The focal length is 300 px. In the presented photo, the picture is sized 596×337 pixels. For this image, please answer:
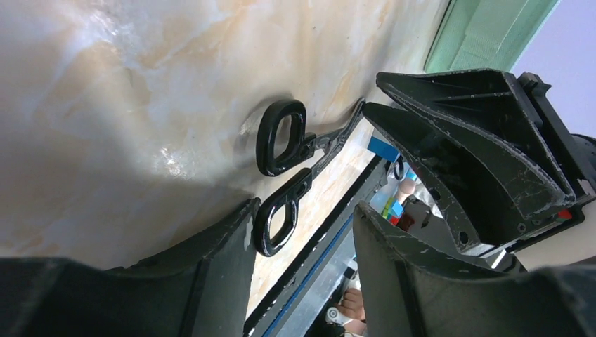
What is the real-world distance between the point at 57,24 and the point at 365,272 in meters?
0.105

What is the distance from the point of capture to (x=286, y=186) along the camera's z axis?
15.2 centimetres

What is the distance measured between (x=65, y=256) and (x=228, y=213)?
0.217 feet

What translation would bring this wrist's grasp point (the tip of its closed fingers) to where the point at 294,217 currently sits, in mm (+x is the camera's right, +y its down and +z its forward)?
(-5, 8, 20)

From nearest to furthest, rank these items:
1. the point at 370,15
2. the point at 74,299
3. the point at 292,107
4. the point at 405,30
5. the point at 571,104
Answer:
the point at 74,299 < the point at 292,107 < the point at 370,15 < the point at 405,30 < the point at 571,104

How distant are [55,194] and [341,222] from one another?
0.359m

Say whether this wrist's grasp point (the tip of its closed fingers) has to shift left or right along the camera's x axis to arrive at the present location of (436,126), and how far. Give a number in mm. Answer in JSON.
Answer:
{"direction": "right", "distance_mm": 81}

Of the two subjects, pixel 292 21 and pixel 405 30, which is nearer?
pixel 292 21

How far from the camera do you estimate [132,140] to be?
0.245 ft

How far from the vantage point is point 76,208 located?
0.071m

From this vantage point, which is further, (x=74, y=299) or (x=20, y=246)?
(x=20, y=246)

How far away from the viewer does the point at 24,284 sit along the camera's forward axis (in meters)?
0.032

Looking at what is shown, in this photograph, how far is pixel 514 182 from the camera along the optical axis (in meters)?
0.159

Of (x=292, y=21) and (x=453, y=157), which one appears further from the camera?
(x=453, y=157)

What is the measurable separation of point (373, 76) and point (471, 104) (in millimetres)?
66

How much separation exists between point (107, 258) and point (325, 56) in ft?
0.373

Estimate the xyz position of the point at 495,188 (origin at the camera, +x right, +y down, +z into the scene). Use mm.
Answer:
(120, 12, 187)

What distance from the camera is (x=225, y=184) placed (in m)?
0.122

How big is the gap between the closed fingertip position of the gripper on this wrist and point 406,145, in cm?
10.1

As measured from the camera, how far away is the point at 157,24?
0.065 meters

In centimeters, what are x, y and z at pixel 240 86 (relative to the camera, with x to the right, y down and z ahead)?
(-2.0, -2.7, 9.9)

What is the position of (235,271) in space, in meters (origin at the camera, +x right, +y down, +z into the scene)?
(-0.021, 0.033, 0.097)

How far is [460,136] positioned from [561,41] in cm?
61.6

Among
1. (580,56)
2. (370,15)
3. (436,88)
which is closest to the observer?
(370,15)

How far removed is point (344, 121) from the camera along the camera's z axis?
0.683 ft

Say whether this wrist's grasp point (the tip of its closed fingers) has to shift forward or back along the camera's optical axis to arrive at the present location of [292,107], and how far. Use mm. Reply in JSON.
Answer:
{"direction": "back", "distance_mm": 28}

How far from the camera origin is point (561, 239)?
16.2 centimetres
